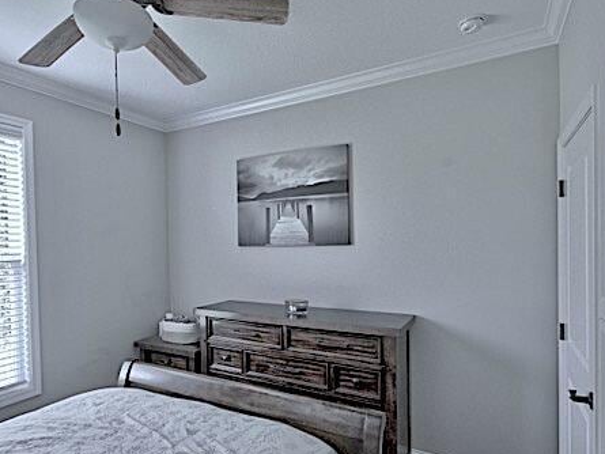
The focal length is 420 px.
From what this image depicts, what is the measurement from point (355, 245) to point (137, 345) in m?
2.01

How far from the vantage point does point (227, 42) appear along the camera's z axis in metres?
2.45

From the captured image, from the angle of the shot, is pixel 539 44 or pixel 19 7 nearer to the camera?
pixel 19 7

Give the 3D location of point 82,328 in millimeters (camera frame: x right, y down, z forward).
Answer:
(-1673, 769, 3075)

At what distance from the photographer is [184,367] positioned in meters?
3.24

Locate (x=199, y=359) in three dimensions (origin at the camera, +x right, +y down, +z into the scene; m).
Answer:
(-0.80, 1.02, 3.18)

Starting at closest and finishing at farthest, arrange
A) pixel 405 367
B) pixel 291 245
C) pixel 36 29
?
pixel 36 29 < pixel 405 367 < pixel 291 245

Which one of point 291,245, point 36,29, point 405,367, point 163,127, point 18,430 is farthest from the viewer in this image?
point 163,127

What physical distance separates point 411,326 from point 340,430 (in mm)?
1144

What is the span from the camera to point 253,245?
3.45 meters

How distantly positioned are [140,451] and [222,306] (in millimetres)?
1736

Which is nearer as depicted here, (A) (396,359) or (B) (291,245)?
(A) (396,359)

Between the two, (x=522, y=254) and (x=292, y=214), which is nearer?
(x=522, y=254)

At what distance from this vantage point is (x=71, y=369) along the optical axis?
298 centimetres

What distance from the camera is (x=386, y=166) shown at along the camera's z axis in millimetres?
2949

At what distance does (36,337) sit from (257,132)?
2.22m

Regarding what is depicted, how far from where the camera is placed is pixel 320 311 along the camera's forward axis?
9.75 feet

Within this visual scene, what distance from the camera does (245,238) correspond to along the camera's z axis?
3487mm

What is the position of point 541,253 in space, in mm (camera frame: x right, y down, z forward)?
(1340, 154, 2494)

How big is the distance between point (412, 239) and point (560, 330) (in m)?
0.95

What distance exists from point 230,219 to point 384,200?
52.3 inches

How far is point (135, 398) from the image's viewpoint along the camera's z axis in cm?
202

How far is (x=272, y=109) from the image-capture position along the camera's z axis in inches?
133
